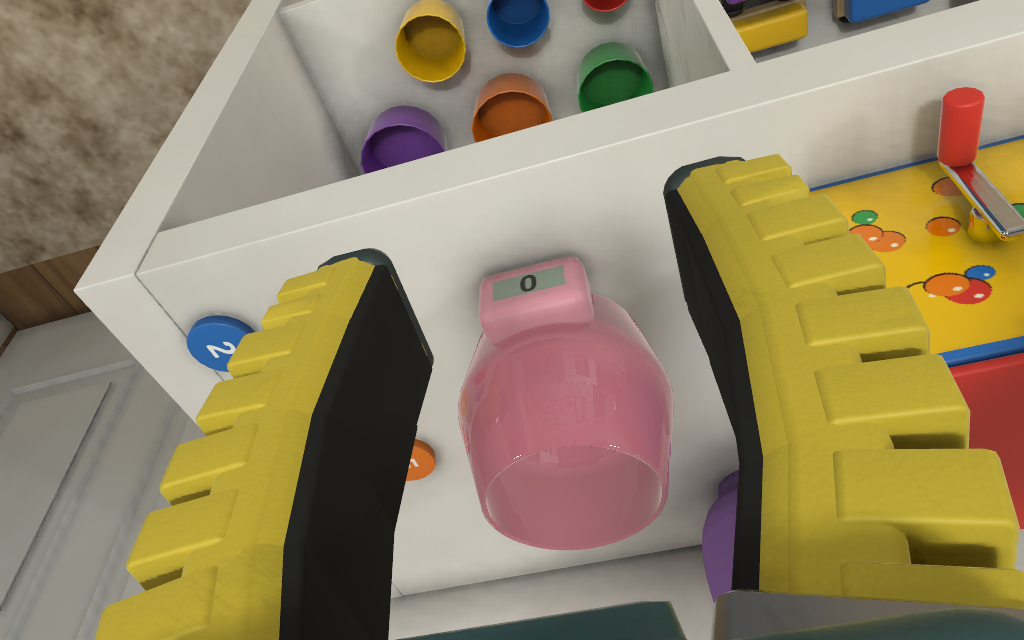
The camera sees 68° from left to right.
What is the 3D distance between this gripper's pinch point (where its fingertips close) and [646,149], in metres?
0.256

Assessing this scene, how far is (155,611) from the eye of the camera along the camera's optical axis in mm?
79

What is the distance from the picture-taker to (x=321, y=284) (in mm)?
133

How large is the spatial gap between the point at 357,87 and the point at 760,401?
0.741m

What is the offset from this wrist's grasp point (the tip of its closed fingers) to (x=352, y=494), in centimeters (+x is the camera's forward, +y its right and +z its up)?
(-3.6, -2.7, -3.0)

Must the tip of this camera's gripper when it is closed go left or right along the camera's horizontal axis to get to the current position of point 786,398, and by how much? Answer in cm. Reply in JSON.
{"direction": "right", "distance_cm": 2.3}

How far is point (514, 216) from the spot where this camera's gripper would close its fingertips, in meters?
0.266

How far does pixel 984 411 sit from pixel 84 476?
3.826 feet

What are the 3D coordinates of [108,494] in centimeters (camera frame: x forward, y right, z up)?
(108.1, -57.4, -24.8)

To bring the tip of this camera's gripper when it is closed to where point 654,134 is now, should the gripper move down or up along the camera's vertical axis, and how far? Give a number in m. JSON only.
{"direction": "up", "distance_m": 0.085}

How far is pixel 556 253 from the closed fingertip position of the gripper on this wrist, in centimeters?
28.1

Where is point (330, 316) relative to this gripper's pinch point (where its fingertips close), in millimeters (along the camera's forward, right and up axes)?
(-17, -35, -5)

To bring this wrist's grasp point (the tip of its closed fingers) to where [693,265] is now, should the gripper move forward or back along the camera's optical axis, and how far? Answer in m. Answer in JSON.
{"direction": "back", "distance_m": 0.027}

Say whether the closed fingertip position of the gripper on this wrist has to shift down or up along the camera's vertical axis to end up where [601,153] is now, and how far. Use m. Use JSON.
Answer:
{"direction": "up", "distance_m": 0.077}

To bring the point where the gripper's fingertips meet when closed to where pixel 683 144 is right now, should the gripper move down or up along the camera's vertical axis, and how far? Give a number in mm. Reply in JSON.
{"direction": "up", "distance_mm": 81}

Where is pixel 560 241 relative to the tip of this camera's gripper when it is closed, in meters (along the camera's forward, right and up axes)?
(0.273, 0.021, 0.037)

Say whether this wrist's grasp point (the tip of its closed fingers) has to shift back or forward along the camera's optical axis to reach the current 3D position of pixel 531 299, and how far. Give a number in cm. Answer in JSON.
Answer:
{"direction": "forward", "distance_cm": 25.8}

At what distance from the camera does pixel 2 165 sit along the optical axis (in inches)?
49.65

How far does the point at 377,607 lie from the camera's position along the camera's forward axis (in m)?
0.101

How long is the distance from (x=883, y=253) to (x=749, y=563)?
31.9cm
